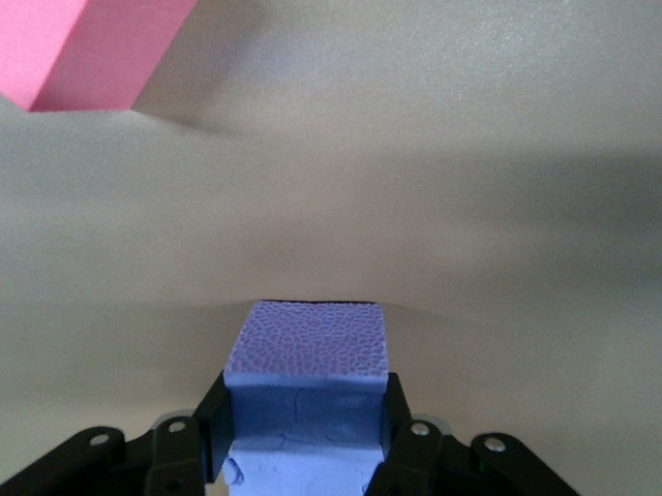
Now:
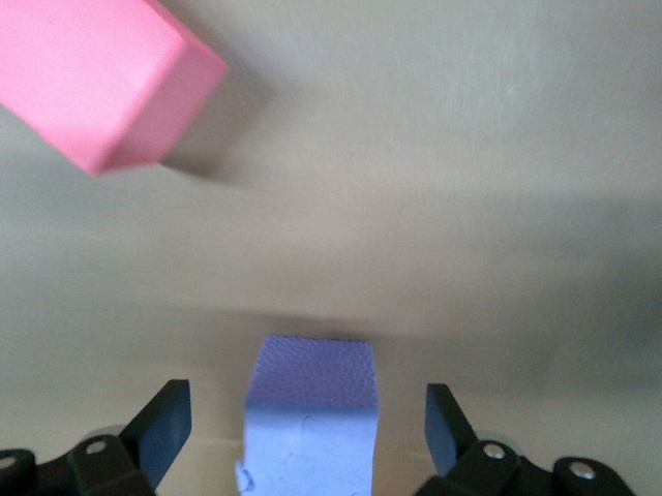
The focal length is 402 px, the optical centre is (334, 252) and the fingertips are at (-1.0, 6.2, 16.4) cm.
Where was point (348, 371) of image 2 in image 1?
[351, 336]
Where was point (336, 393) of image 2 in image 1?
[335, 361]
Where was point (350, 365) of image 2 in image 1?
[354, 329]
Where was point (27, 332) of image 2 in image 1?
out of view
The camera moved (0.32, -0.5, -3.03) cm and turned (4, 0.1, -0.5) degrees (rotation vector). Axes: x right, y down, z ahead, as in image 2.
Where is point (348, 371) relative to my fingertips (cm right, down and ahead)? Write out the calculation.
Same point in image 1: (351, 336)
Lens distortion: small
Without the rotation = (351, 336) rotated by (-4, -0.1, 0.5) degrees = (350, 366)
Disparity in y = 366 - 371 = -5 px, too small to triangulate
Depth ~ 19.5 cm
Right of the camera = (x - centre x) * depth / focal length = (348 - 334) * 19.5 / 402 = 0.7 cm
Down from the camera = (y - centre y) * depth / focal length = (371 - 252) * 19.5 / 402 = 5.8 cm
From the fingertips = (right, down, depth) - fingertips = (0.7, 5.8, 19.5) - (-1.0, 6.2, 16.4) = (1.7, -0.4, 3.1) cm
Between the fingers? no
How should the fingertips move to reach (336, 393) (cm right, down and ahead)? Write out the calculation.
Same point in image 1: (335, 361)
Lens distortion: small
Without the rotation = (335, 361) rotated by (-4, -0.1, 0.5) degrees = (333, 392)
Disparity in x = 333 - 336 = -3 px, too small to triangulate
Depth ~ 17.8 cm
Right of the camera = (x - centre x) * depth / focal length = (336 - 334) * 17.8 / 402 = 0.1 cm
Down from the camera = (y - centre y) * depth / focal length = (393 - 252) * 17.8 / 402 = 6.2 cm
From the fingertips = (right, down, depth) - fingertips = (0.1, 6.2, 17.8) - (-1.0, 6.2, 16.4) = (1.1, 0.0, 1.4) cm
Between the fingers? maybe
